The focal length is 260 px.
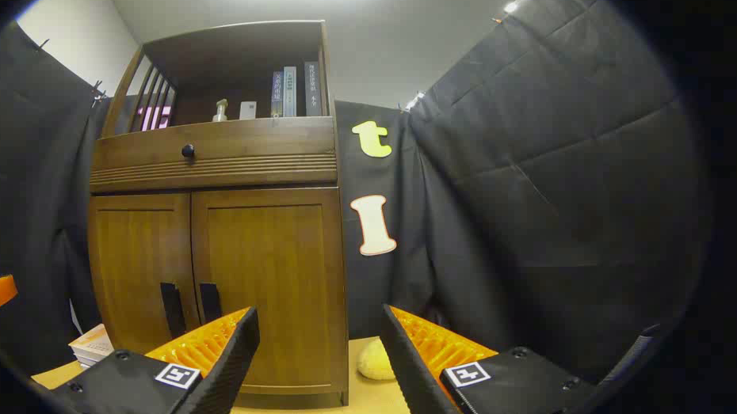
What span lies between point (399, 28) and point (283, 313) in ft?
5.56

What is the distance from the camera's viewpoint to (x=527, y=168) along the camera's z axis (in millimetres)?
707

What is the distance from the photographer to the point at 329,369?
42.3 cm

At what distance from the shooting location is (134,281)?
0.32 metres

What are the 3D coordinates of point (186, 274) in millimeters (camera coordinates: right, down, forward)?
(-325, 145, 363)

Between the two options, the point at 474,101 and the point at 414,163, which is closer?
the point at 474,101

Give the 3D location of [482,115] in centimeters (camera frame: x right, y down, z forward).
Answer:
(47.8, -40.9, 90.2)

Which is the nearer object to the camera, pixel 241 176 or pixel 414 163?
pixel 241 176

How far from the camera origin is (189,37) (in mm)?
470

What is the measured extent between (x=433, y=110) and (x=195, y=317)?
1412 mm

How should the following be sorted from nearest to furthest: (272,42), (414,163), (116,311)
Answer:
1. (116,311)
2. (272,42)
3. (414,163)

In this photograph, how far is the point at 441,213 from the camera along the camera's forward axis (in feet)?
3.94

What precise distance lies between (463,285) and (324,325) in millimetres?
769

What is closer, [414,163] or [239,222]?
[239,222]

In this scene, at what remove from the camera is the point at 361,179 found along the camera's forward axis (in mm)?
1311

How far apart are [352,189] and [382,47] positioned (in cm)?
105.1

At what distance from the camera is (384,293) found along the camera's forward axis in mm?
1181

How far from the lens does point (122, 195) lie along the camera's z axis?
0.33 meters

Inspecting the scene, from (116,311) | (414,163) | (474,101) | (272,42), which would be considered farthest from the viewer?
(414,163)

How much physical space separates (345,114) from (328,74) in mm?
990

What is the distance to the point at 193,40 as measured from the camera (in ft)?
1.60

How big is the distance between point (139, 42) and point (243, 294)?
0.94 meters

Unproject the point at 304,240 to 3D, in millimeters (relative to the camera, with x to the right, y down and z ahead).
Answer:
(-111, 67, 433)
